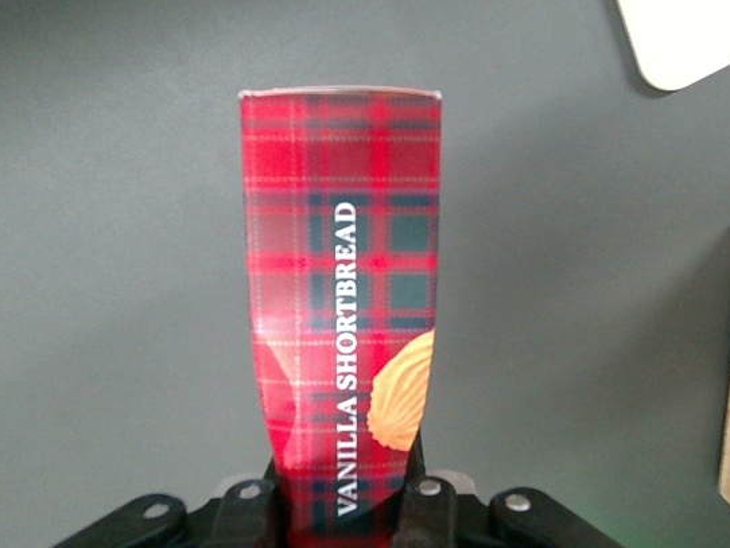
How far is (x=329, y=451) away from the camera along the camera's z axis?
11.7 centimetres

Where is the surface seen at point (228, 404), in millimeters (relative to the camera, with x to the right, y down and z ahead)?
(-148, 142, 573)

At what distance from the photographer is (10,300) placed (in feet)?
1.744

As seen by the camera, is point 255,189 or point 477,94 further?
point 477,94

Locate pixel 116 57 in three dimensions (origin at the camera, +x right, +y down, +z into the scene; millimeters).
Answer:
(-220, -192, 470)

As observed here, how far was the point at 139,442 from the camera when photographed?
0.583 meters

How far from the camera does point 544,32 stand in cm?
47.4

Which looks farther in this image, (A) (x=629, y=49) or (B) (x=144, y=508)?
(A) (x=629, y=49)

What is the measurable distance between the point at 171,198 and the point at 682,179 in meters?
0.509

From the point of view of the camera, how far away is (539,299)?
55.0 centimetres

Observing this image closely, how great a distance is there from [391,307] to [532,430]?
1.798 feet

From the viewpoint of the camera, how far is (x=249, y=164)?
106 mm

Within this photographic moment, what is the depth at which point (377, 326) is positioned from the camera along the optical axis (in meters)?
0.113

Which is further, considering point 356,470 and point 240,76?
point 240,76

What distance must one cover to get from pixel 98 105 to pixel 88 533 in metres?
0.470

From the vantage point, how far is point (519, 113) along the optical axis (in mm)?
494

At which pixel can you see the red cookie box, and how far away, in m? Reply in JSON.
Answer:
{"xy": [344, 310], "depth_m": 0.112}

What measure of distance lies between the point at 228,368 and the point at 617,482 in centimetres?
48.3
